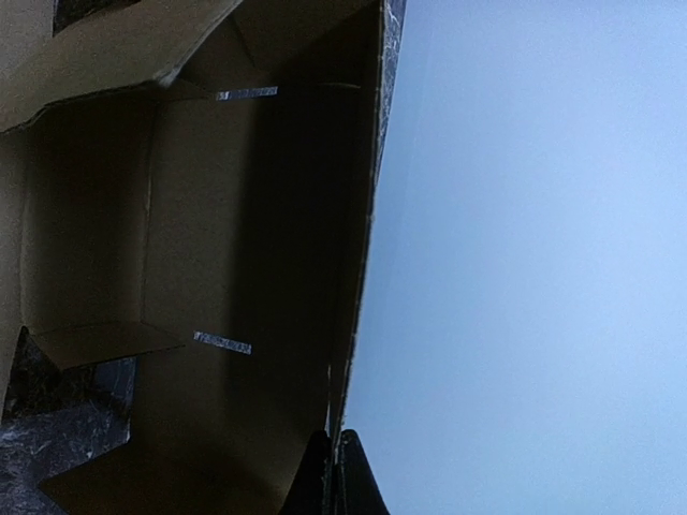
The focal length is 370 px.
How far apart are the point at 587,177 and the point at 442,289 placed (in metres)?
0.28

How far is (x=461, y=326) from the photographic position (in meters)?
0.51

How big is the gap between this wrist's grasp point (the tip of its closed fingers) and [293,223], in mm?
86

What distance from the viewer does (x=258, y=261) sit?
0.15 m

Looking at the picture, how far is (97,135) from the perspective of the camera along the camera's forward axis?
132mm

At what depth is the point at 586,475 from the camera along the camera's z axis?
0.43 meters

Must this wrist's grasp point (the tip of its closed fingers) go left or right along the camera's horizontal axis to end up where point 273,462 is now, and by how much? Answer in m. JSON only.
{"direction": "left", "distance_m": 0.028}

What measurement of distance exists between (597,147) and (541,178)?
4.30 inches

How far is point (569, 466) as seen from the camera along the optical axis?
0.45 meters

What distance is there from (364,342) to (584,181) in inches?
16.44

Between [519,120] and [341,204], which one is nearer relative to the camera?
[341,204]

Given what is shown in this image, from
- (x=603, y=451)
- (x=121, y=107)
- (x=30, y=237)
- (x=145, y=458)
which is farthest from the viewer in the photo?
(x=603, y=451)

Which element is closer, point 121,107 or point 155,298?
point 121,107

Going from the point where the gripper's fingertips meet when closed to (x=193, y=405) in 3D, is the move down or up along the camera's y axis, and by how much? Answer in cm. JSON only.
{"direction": "down", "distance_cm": 1.8}

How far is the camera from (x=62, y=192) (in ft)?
0.40

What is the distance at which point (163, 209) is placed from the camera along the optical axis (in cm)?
16.0

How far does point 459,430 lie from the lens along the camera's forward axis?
1.681 ft

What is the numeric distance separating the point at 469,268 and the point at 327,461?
47.6cm

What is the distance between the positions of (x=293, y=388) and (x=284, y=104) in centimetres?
12.0

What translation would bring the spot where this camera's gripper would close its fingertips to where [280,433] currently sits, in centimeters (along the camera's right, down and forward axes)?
(-2.3, 2.5, 5.3)

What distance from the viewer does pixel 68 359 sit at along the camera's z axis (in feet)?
0.40

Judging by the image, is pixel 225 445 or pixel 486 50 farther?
pixel 486 50

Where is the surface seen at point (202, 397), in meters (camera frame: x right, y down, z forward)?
(-0.062, 0.065, 0.157)

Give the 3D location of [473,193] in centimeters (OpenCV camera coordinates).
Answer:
(20.4, -9.4, 50.4)

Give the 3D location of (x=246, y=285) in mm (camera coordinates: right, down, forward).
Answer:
(-37, 12, 153)

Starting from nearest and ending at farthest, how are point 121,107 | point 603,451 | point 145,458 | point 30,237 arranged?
1. point 30,237
2. point 121,107
3. point 145,458
4. point 603,451

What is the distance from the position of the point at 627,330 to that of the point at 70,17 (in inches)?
26.27
